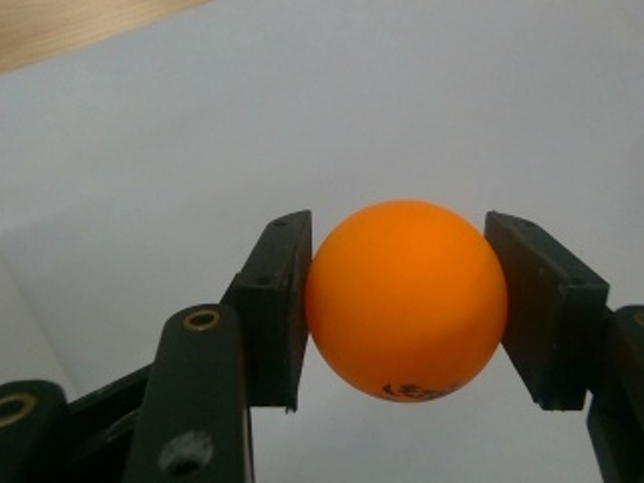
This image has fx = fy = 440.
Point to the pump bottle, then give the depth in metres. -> I don't see the pump bottle anywhere in the frame.
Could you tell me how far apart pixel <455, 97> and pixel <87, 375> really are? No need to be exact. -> 0.26 metres.
